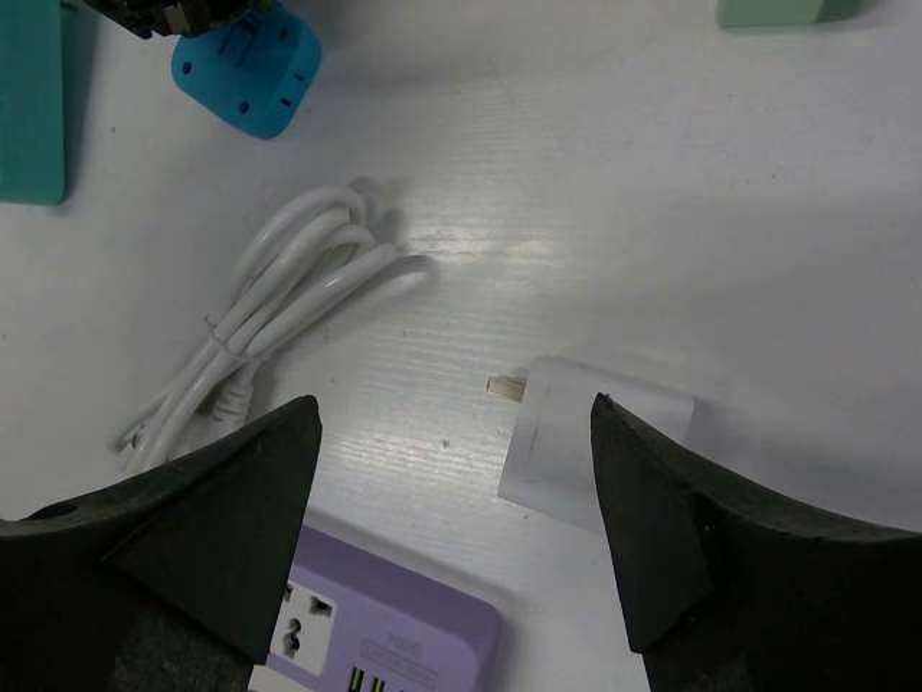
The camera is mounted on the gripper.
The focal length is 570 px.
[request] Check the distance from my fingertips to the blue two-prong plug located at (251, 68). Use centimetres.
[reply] 19.8
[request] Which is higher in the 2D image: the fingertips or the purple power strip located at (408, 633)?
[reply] the fingertips
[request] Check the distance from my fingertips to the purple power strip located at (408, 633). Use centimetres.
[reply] 11.6
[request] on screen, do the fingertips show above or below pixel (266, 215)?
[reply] below
